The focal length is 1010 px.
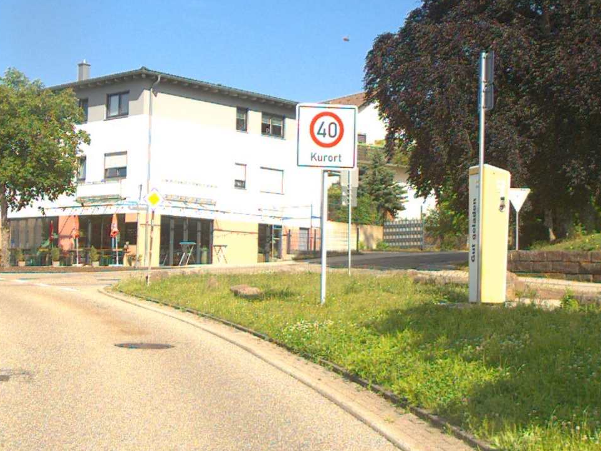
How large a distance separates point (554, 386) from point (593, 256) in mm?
23661

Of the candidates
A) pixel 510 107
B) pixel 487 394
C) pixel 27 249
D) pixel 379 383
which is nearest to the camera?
pixel 487 394

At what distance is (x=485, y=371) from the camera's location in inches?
344

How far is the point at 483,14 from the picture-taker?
35031mm

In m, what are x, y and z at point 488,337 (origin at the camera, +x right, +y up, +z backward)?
(1.94, -1.11, -10.62)

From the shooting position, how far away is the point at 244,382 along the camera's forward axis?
10320 millimetres

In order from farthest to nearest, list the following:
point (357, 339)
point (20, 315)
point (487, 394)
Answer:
1. point (20, 315)
2. point (357, 339)
3. point (487, 394)

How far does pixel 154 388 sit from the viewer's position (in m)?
9.85

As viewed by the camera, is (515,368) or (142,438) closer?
(142,438)

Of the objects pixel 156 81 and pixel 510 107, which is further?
pixel 156 81

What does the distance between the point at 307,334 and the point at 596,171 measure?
24.2 m

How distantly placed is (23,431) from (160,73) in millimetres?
41277

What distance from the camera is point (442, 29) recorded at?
1389 inches

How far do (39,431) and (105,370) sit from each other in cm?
359

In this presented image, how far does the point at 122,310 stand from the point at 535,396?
1342 cm

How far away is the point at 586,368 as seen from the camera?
8301 millimetres

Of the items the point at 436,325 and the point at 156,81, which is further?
the point at 156,81

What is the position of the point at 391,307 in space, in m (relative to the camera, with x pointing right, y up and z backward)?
(1.23, -1.07, -13.88)

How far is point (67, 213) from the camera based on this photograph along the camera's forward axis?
51341mm

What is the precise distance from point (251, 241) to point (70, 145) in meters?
12.1

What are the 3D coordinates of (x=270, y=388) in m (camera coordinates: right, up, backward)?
(-0.29, -1.52, -9.91)

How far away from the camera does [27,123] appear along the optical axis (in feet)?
135

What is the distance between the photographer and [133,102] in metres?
48.2
